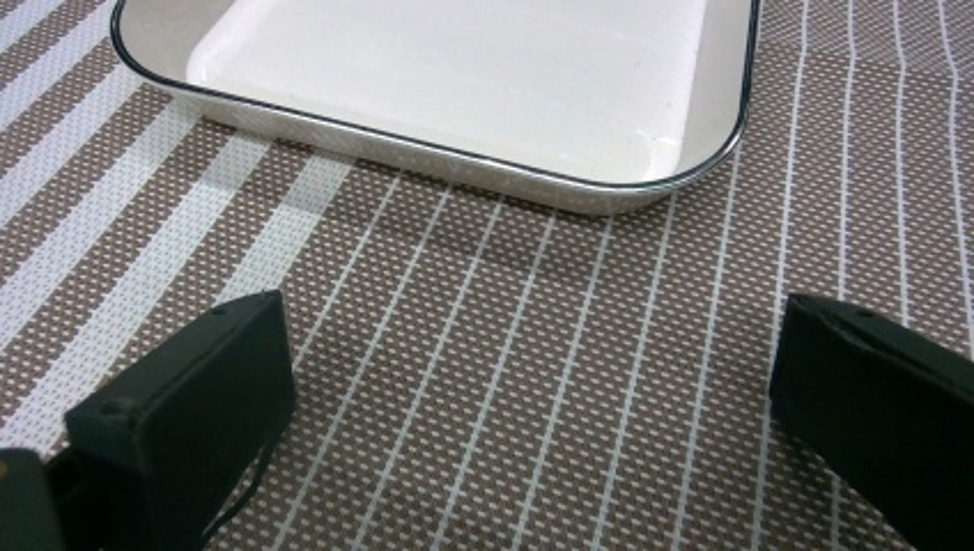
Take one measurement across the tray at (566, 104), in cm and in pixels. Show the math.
Actual size ≈ 12.4 cm
Opposite edges: (196, 106), (745, 106)
Size in the image = 745 - 196 = 549 px
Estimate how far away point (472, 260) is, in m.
0.110
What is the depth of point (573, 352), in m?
0.100
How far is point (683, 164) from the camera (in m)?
0.117
